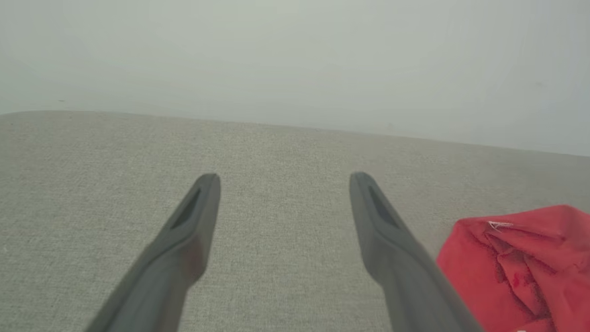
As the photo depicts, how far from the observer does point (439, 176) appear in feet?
1.287

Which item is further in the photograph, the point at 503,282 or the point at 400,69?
the point at 400,69

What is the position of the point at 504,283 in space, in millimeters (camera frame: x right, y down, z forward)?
(166, 93, 256)

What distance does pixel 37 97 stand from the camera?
60.0cm

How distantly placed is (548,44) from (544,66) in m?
0.043

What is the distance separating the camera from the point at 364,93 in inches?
24.57

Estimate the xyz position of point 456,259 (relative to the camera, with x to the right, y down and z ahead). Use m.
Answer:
(0.136, 0.079, 0.275)

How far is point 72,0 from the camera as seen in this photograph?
0.513 m

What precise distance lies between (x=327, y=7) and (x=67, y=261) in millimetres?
502

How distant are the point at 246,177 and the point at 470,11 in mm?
497

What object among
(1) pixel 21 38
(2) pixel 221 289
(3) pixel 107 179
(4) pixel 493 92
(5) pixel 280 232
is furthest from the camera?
(4) pixel 493 92

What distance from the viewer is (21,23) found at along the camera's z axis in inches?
20.78

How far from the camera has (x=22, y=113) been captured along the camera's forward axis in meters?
0.446

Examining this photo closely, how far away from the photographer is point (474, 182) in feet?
1.286

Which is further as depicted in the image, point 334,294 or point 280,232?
point 280,232

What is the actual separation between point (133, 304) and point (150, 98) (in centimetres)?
61.8

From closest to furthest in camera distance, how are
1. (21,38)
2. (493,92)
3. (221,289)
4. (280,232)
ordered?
(221,289)
(280,232)
(21,38)
(493,92)

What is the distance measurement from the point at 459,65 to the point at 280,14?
1.130 ft

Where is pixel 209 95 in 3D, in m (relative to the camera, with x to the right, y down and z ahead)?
(-0.162, -0.133, 0.613)

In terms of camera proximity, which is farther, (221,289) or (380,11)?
(380,11)

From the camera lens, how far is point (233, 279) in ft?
0.789

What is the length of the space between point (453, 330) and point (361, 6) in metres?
0.572

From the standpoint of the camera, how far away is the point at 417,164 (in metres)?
0.413
